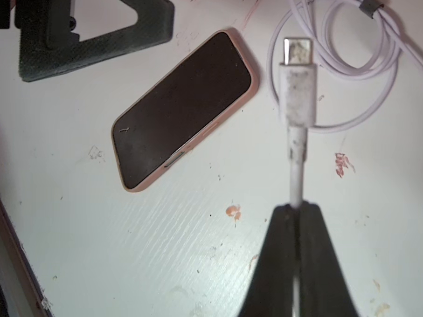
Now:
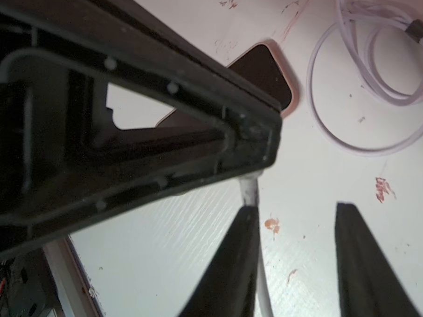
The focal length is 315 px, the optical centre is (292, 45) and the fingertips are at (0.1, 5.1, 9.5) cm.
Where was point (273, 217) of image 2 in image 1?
[234, 203]
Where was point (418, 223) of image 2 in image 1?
[377, 193]
